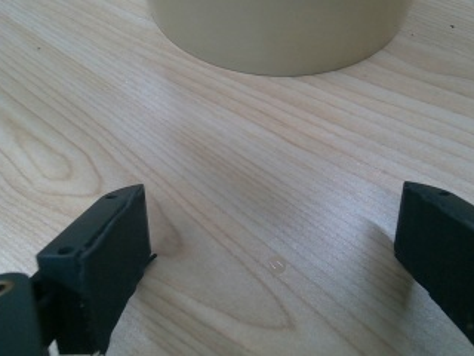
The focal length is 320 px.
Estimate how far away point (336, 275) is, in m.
0.099
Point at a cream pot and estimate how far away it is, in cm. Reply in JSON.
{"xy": [280, 33], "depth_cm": 12.1}
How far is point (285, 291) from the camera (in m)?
0.097
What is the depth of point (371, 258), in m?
0.102
